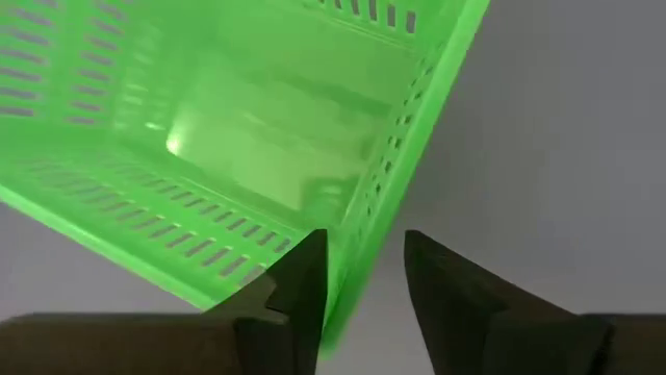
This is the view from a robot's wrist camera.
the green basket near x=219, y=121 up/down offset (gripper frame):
Up by 31 mm
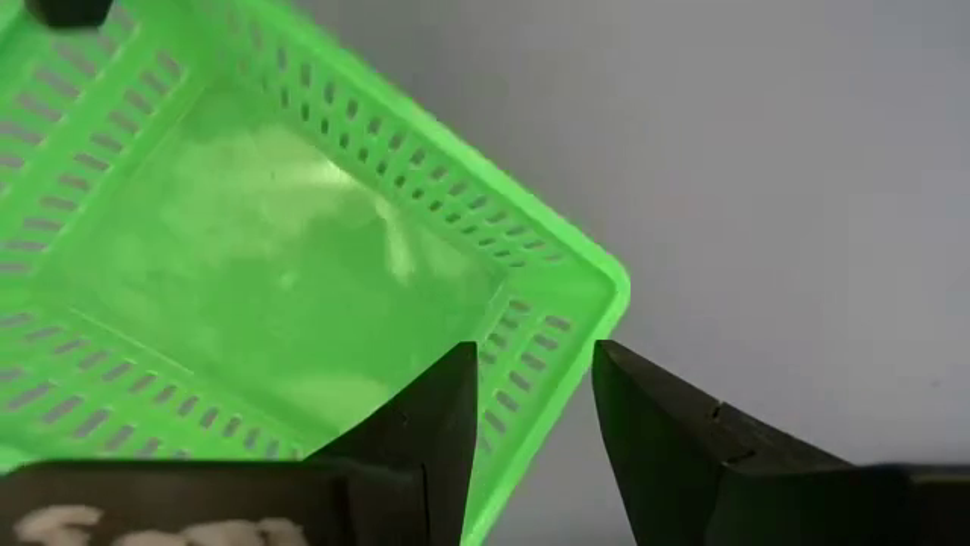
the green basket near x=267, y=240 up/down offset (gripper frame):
Up by 10 mm
